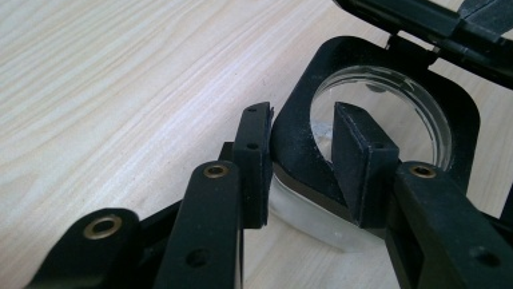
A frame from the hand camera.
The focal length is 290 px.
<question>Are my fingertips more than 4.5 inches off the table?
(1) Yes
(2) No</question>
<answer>(2) No</answer>
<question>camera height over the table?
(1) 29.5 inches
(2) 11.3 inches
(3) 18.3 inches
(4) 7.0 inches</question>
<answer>(4) 7.0 inches</answer>
